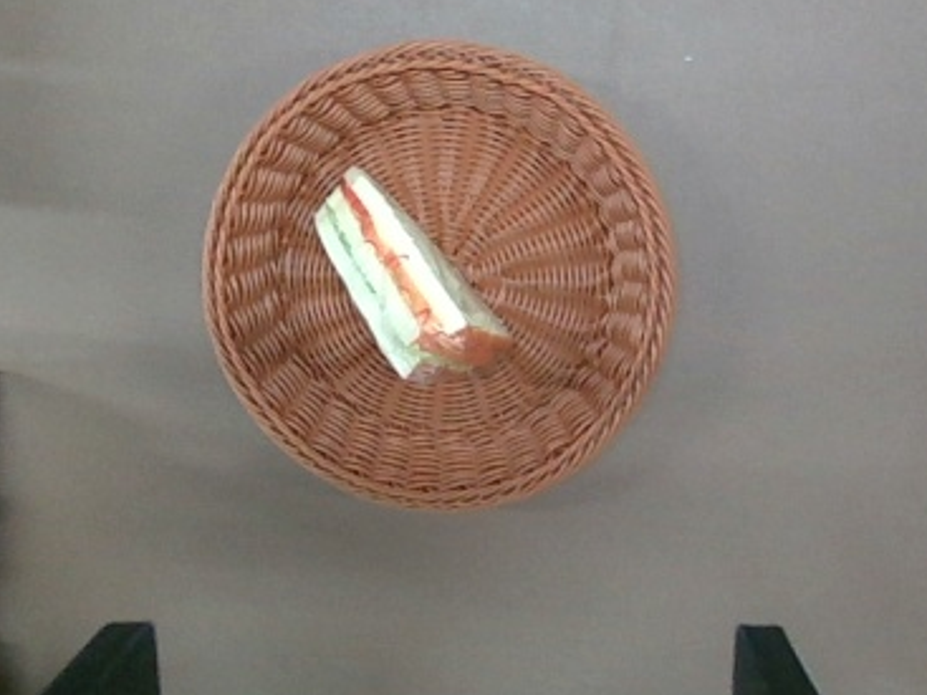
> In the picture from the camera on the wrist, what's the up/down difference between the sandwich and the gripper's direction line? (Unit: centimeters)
Up by 1.3 centimeters.
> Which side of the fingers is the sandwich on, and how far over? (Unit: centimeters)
Left by 5.4 centimeters.
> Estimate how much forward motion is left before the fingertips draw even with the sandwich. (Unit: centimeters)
About 40.3 centimeters.
